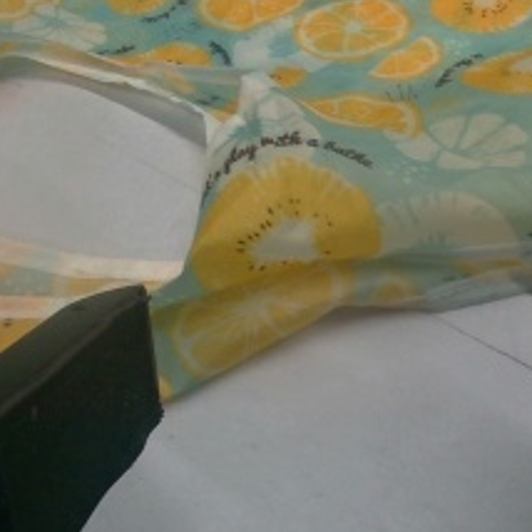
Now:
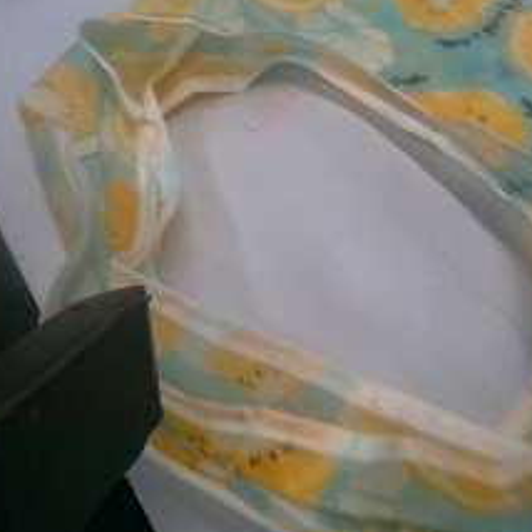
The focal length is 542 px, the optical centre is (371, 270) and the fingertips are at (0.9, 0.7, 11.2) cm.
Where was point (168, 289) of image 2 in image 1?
out of view
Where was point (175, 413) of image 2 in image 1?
out of view
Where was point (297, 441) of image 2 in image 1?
[15, 315]
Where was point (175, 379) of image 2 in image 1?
out of view
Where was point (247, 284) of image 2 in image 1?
out of view
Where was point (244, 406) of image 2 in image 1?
out of view
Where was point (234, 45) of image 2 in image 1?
out of view
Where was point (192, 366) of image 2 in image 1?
out of view
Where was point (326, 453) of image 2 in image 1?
[42, 318]
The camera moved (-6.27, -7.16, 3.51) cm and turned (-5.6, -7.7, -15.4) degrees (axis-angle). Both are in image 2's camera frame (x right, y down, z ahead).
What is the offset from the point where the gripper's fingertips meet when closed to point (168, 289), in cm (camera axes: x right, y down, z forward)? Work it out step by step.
In image 1: out of view, so can't triangulate
Depth by eye: about 13.6 cm
Right of the camera = (x - centre x) * depth / focal length = (168 - 371) * 13.6 / 542 = -5.1 cm
Down from the camera = (y - centre y) * depth / focal length = (289 - 270) * 13.6 / 542 = 0.5 cm
From the fingertips = (right, down, depth) - fingertips = (-5.1, 0.5, 13.6) - (0.9, 0.7, 11.2) = (-6.0, -0.2, 2.4) cm
Between the fingers? no
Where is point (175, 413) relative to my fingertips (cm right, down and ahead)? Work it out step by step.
In image 1: out of view, so can't triangulate
Depth by eye: about 13.3 cm
Right of the camera = (x - centre x) * depth / focal length = (175 - 371) * 13.3 / 542 = -4.8 cm
Down from the camera = (y - centre y) * depth / focal length = (413 - 270) * 13.3 / 542 = 3.5 cm
From the fingertips = (right, down, depth) - fingertips = (-4.8, 3.5, 13.3) - (0.9, 0.7, 11.2) = (-5.7, 2.8, 2.1) cm
Between the fingers? no
